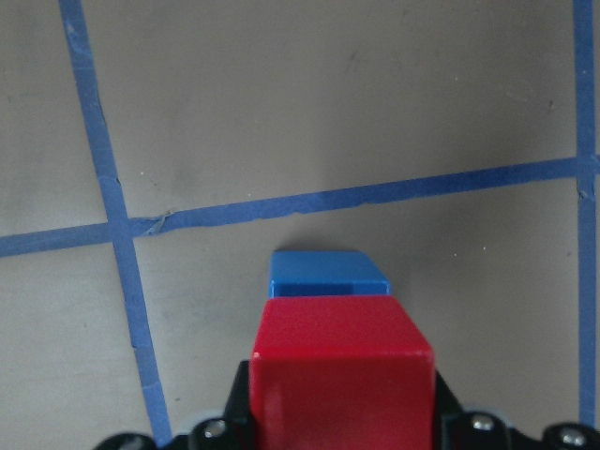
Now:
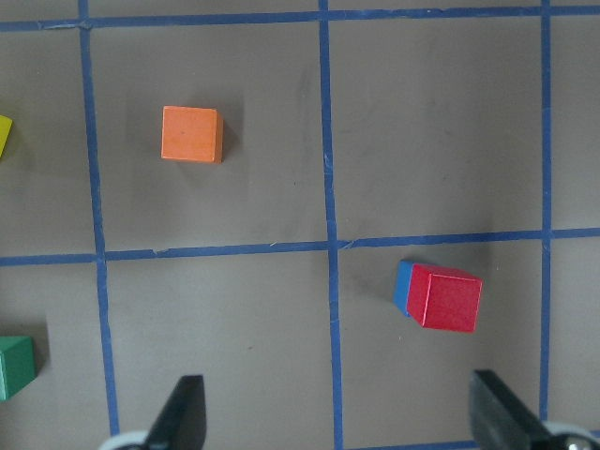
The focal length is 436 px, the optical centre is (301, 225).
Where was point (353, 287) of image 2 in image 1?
[181, 314]
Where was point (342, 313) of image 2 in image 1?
[165, 369]
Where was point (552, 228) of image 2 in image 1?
[599, 151]
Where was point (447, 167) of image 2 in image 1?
[357, 30]
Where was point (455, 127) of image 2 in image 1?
out of view
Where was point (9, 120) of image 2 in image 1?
out of view
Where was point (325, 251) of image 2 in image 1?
[107, 245]
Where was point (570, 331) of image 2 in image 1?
out of view
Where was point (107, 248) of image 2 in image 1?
out of view
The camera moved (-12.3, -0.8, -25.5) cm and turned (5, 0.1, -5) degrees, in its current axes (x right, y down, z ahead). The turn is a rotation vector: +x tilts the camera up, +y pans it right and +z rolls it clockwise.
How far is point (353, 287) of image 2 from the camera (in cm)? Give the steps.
In image 1: (181, 314)
Lens distortion: small
Without the rotation = (181, 314) rotated by (-5, -0.1, 5) degrees = (169, 343)
Parallax in x = 169 - 353 = -184 px
Pixels from centre = 169 - 301 = -132 px
Depth = (focal length · move right - pixels from centre · move ahead) / parallax = (436 · (-12.3) - (-132) · (-25.5)) / (-184) = (-5362.8 - 3366) / (-184) = -8728.8 / (-184) = 47.4 cm
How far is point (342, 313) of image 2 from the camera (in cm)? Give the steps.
In image 1: (165, 369)
Lens distortion: small
Without the rotation = (165, 369) rotated by (-5, -0.1, 5) degrees = (146, 400)
Parallax in x = 146 - 342 = -196 px
Pixels from centre = 146 - 301 = -155 px
Depth = (focal length · move right - pixels from centre · move ahead) / parallax = (436 · (-12.3) - (-155) · (-25.5)) / (-196) = (-5362.8 - 3952.5) / (-196) = -9315.3 / (-196) = 47.5 cm
